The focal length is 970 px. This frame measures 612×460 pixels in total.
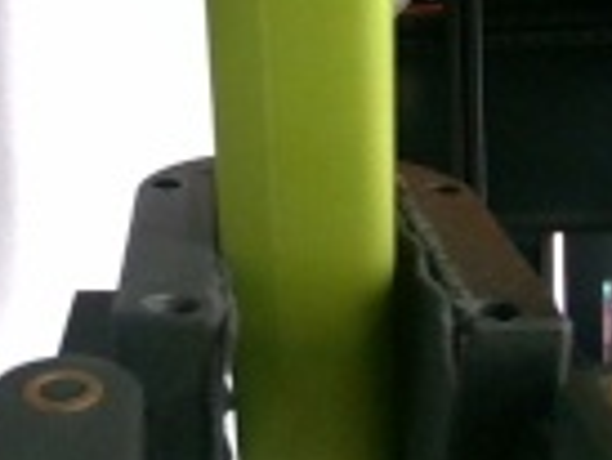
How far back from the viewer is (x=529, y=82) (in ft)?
5.083

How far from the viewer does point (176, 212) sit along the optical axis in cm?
9.3

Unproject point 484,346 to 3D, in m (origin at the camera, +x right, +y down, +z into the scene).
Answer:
(0.013, 0.008, 0.074)

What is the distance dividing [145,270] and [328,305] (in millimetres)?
16

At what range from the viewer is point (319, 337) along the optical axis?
0.085m

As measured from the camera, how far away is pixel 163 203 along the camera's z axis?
3.76 inches

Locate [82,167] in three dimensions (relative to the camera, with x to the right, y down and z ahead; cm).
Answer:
(-5.3, -1.5, 22.7)

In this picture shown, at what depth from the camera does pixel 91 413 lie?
65mm

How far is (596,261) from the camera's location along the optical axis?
151.7 cm

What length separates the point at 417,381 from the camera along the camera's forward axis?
83 mm

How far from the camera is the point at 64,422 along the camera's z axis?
2.52 inches

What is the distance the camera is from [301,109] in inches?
3.07

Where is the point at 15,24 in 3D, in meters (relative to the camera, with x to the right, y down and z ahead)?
(-0.060, -0.042, 0.192)

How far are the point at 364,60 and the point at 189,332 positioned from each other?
2.5 centimetres
